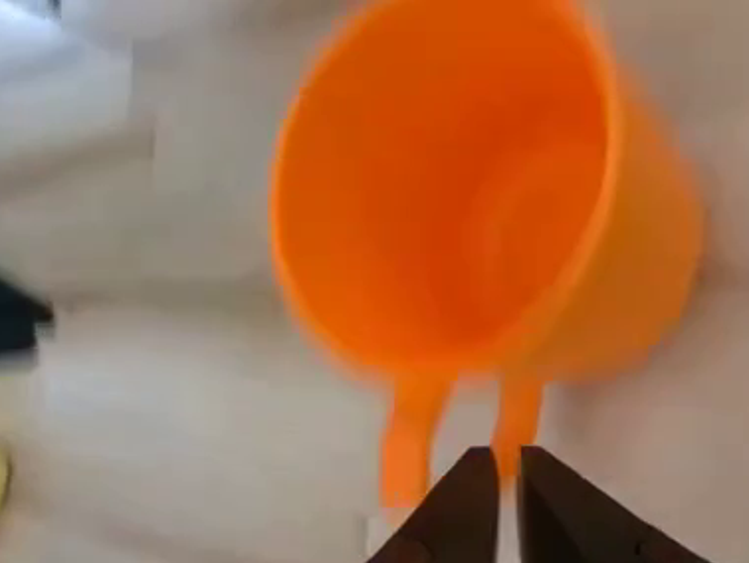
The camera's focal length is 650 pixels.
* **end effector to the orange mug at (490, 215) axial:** 0.11 metres
